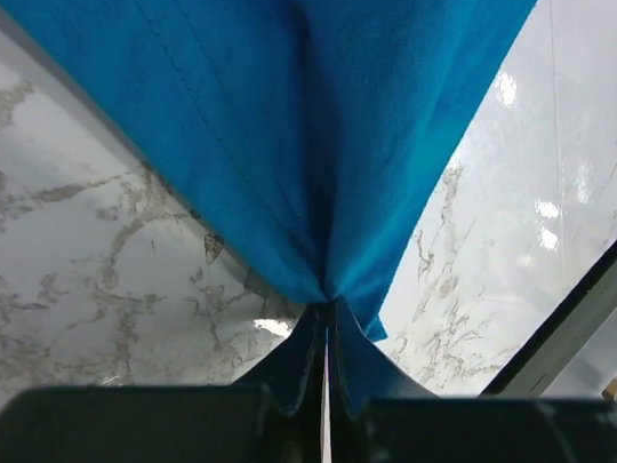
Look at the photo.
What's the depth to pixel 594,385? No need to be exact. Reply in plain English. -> That's 65cm.
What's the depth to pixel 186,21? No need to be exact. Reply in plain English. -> That's 9cm.
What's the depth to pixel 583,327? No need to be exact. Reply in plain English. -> That's 41cm.
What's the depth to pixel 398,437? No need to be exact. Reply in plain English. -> That's 3cm.
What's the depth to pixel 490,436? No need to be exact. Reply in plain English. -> That's 3cm.
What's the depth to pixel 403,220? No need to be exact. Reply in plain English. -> That's 14cm.
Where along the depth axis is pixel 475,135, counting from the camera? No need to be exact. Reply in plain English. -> 16cm or so.
